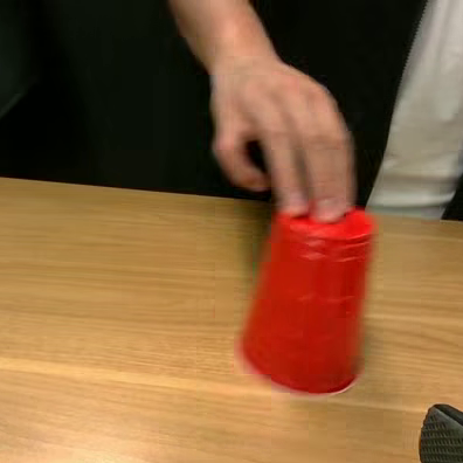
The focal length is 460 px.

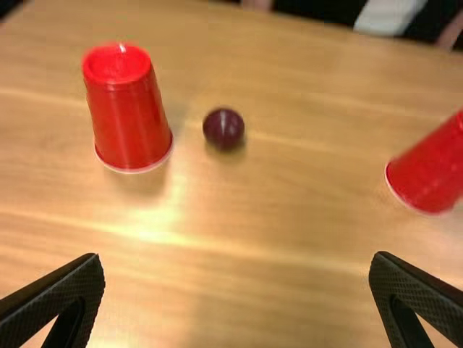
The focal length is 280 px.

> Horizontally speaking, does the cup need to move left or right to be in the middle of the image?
right
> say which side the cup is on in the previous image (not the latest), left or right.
right
